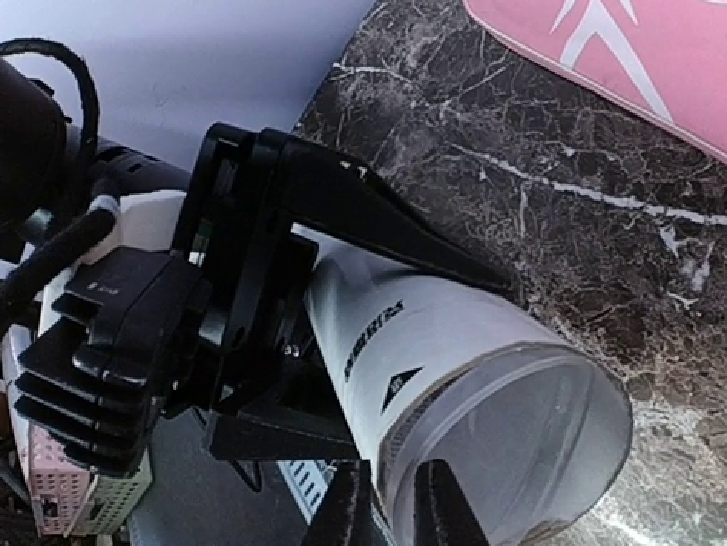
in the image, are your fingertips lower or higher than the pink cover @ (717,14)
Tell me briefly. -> In the image, the fingertips appear lower than the pink cover @ (717,14).
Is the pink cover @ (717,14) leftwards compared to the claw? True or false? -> false
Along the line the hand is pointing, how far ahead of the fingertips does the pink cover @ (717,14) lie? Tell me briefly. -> The gripper's remaining advance to be level with the pink cover @ (717,14) is 24.1 cm.
